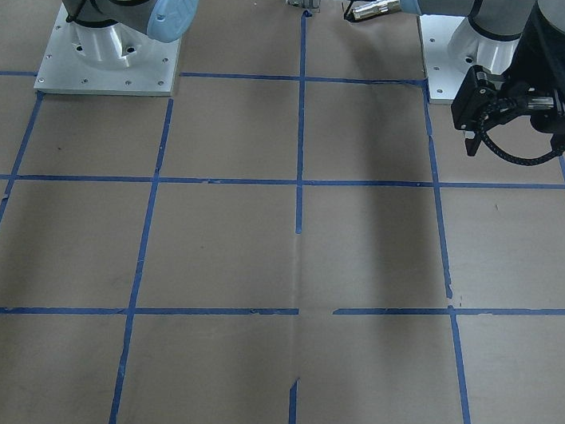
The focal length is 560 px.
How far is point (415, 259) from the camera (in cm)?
90.5
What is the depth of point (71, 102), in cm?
103.9
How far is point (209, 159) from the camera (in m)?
0.988
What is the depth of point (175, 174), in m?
0.969
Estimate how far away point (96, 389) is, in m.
0.781
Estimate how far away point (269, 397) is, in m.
0.787
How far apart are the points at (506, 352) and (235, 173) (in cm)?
53.7
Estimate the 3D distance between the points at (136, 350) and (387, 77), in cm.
68.1
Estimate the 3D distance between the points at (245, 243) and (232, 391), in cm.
23.8
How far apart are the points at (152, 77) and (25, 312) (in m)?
0.486
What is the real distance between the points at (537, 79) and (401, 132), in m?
0.581
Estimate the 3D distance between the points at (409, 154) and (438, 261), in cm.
21.7
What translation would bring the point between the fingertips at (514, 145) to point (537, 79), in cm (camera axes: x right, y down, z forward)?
-1.7, -3.7, -11.8
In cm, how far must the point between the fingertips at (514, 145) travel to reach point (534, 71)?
12.9
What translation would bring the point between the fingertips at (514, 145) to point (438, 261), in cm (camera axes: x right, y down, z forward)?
-2.2, 14.0, 32.9
